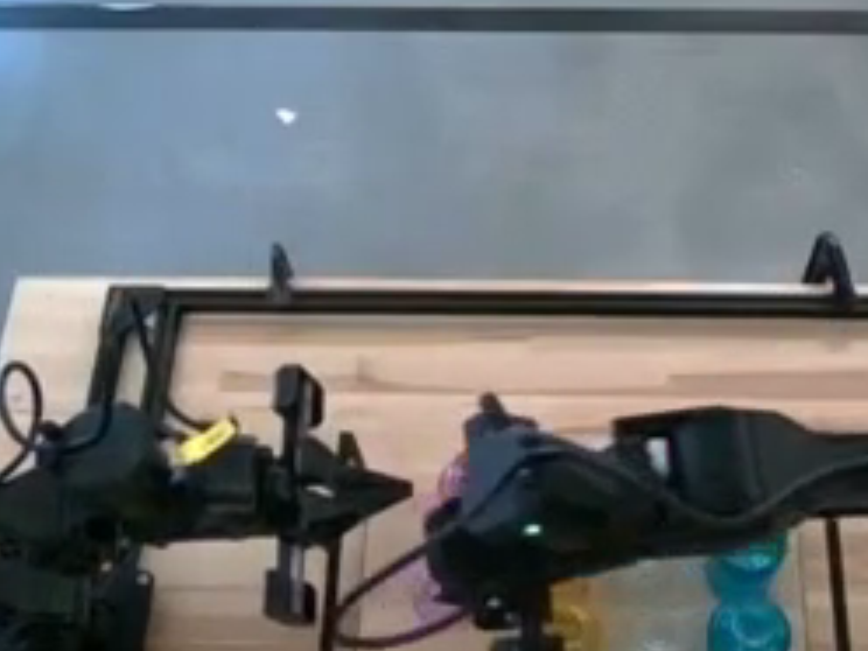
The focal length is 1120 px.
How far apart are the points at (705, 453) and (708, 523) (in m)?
0.039
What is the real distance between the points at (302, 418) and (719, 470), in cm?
34.0
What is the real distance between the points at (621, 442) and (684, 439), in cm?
3.5
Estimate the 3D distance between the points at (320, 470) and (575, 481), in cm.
25.0
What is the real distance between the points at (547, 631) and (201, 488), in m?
0.266
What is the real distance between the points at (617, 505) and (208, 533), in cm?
32.9
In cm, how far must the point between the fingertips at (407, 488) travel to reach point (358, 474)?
3.5
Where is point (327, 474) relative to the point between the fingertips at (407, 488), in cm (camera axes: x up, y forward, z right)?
1.0, -0.6, -5.5
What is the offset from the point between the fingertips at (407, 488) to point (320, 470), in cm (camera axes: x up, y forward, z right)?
1.2, -0.8, -6.0
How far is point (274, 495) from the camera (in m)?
0.792
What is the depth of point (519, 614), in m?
0.721
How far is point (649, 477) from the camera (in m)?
0.617
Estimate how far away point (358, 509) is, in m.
0.775
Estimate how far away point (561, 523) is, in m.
0.602
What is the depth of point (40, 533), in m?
0.777
